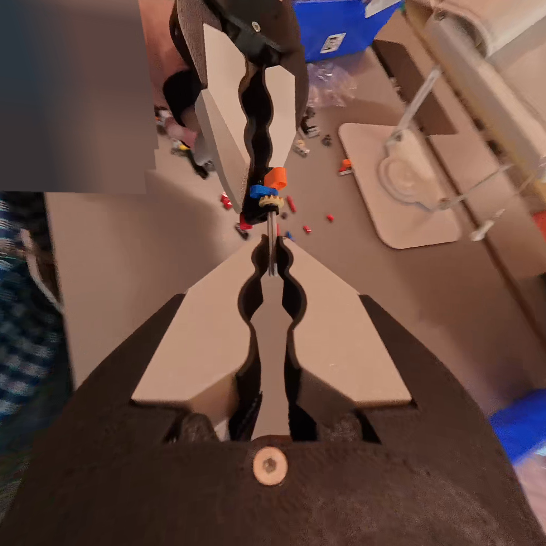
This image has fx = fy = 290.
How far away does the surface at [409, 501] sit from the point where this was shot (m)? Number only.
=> 0.046
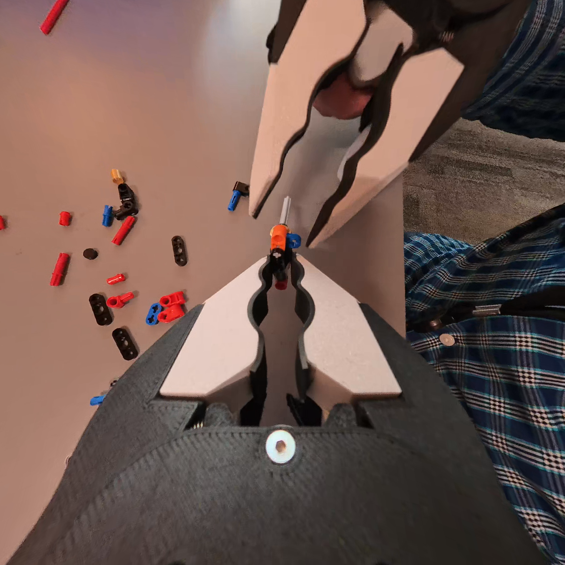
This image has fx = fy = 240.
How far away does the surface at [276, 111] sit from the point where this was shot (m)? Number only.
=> 0.106
